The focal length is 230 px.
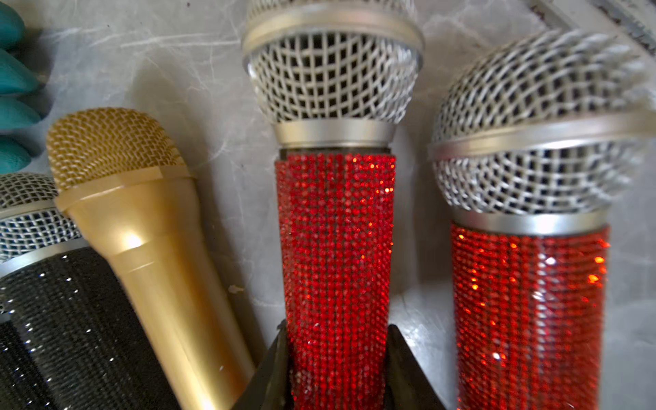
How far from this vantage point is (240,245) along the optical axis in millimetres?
127

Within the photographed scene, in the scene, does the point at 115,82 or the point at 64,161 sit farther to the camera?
the point at 115,82

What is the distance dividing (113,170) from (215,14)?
86 millimetres

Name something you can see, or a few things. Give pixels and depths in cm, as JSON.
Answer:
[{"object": "table", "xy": [220, 106], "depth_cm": 12.1}, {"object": "red microphone", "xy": [337, 231], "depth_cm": 6.6}, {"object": "gold microphone", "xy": [149, 231], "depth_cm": 9.5}]

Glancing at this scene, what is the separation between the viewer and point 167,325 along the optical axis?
100 mm

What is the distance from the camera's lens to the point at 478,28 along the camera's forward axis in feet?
0.300

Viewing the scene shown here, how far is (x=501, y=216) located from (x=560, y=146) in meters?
0.020

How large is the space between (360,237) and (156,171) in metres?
0.089

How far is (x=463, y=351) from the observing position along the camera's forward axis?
8.0 cm

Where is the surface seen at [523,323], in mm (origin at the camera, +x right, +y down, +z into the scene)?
(54, 31, 65)

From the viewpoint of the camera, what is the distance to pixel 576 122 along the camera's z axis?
0.051 metres

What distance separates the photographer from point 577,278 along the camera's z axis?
61mm

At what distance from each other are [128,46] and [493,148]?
18.5 centimetres

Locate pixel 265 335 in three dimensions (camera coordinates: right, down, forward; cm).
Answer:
(-3.8, 6.9, 13.0)

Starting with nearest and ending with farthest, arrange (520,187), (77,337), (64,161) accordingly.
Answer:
(520,187) < (64,161) < (77,337)

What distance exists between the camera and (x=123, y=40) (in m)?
0.130

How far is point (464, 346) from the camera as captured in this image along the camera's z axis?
8.0 centimetres

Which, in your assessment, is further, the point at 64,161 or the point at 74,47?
the point at 74,47
